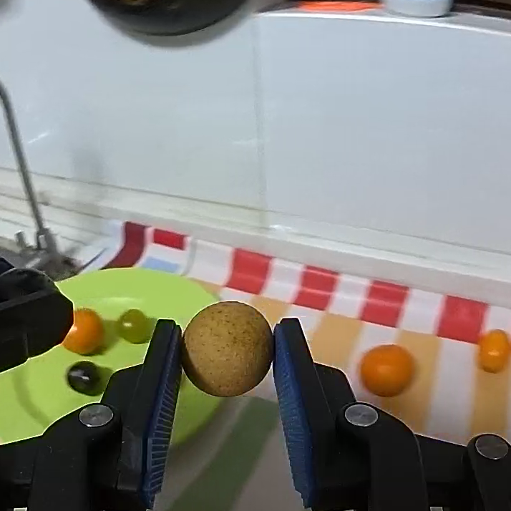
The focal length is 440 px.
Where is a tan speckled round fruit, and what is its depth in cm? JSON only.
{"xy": [227, 348], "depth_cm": 11.0}
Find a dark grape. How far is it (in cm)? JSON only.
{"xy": [82, 376], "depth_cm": 30.2}
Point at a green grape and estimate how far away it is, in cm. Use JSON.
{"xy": [134, 324], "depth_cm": 35.1}
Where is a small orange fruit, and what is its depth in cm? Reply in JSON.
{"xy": [495, 351], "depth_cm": 28.9}
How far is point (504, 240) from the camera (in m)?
0.329
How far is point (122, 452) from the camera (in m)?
0.071
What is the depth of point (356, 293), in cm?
38.7
